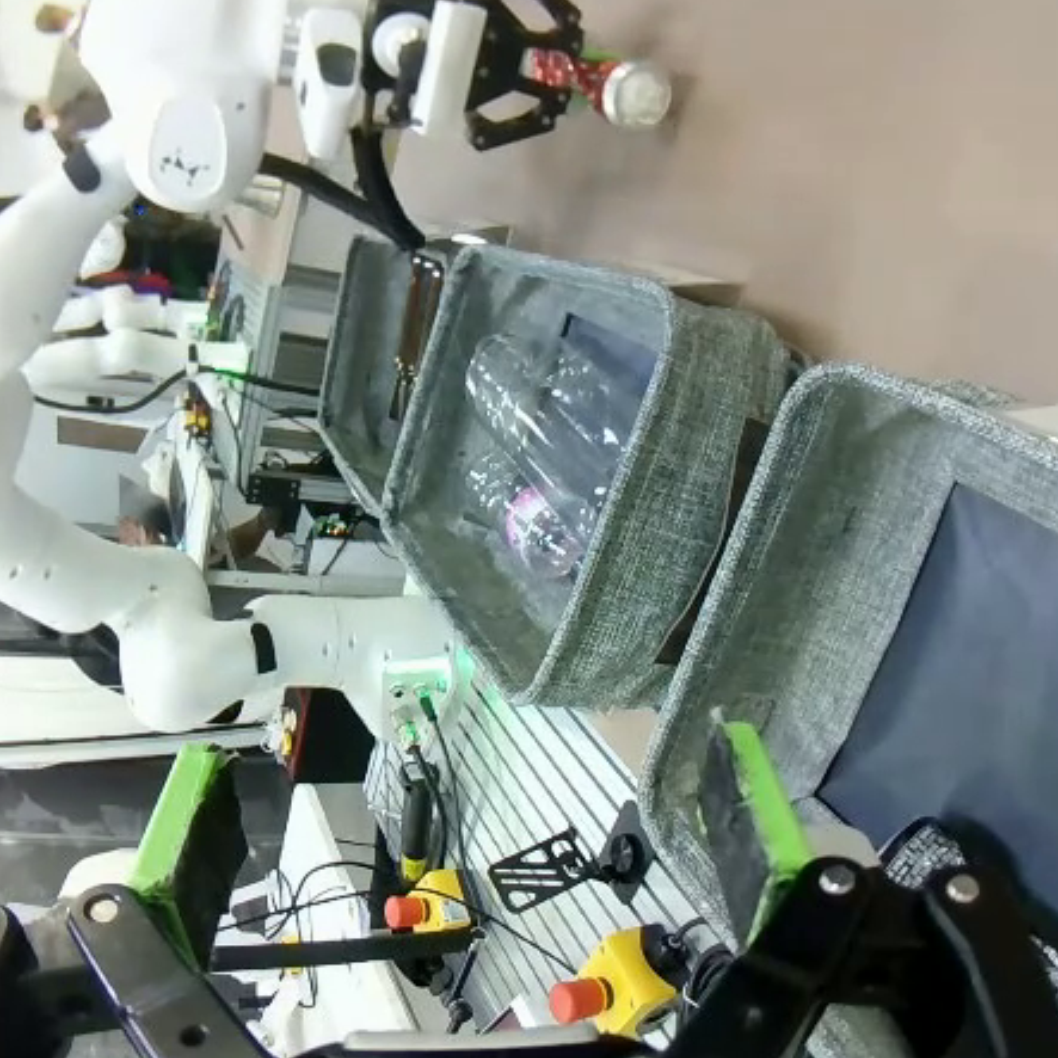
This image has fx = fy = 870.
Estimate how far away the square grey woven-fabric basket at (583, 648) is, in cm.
44.3
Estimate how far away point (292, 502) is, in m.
2.494
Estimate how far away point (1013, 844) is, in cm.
27.3
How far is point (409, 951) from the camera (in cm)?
72.8
